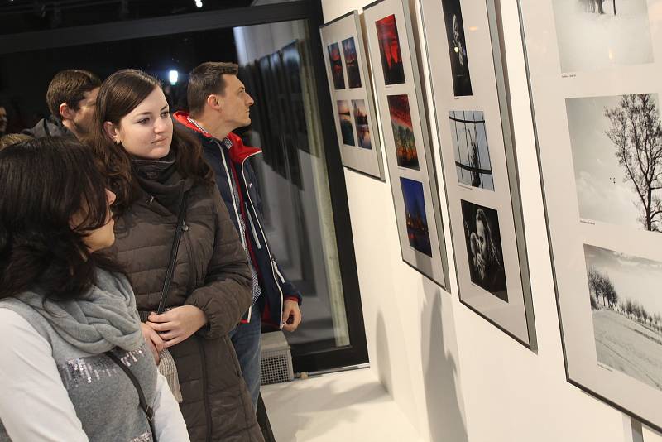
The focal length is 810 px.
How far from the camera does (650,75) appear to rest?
4.48 ft

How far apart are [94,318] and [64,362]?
0.33 feet

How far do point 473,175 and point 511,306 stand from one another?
0.40 metres

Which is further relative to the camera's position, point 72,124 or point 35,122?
point 35,122

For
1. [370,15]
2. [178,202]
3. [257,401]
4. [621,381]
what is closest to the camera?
[621,381]

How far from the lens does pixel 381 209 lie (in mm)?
4020

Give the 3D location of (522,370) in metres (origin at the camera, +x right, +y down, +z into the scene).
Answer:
(0.55, 0.43, 2.32)

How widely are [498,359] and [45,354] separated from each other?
1.54 m

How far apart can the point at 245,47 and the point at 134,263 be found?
8.81 ft

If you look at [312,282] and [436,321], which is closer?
[436,321]

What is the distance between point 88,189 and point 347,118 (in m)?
2.82

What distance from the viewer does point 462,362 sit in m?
2.97

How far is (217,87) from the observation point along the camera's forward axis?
361 cm

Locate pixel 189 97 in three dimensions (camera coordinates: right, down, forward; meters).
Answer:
(-0.64, -0.56, 3.69)

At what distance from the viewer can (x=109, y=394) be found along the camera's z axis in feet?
4.90

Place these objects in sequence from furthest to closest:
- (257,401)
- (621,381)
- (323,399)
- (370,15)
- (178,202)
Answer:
(323,399)
(257,401)
(370,15)
(178,202)
(621,381)

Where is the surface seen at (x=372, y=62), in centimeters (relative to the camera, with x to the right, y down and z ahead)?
(17, -66, 338)

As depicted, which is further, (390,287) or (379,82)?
(390,287)

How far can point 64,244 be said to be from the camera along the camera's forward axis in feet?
4.82

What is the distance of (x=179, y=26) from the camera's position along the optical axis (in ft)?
15.7

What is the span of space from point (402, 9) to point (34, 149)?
1.66 m

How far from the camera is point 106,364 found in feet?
4.94

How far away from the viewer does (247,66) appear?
16.1 ft
